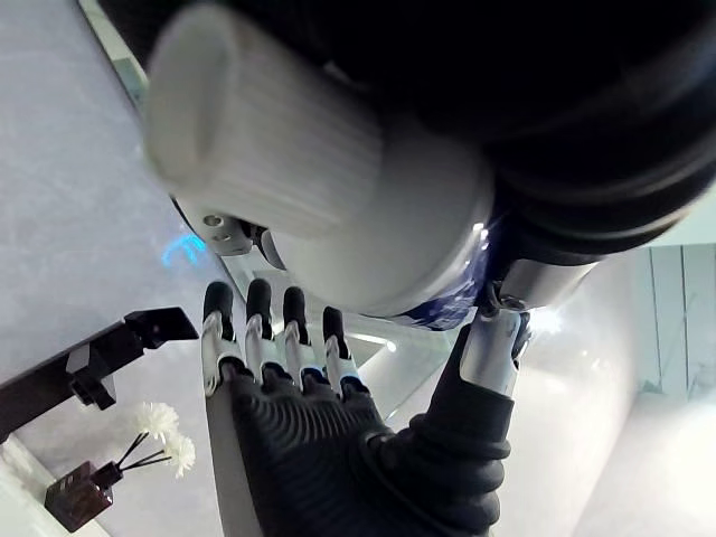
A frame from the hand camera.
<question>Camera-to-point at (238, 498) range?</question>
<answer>approx. 0.090 meters</answer>
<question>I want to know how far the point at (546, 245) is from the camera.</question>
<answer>approx. 0.064 meters</answer>
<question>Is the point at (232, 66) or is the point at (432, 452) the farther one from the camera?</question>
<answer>the point at (432, 452)</answer>
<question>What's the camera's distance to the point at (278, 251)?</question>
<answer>approx. 0.078 meters</answer>
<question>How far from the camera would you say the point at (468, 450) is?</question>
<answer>approx. 0.094 meters</answer>
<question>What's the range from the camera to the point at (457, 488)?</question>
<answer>approx. 0.092 meters</answer>
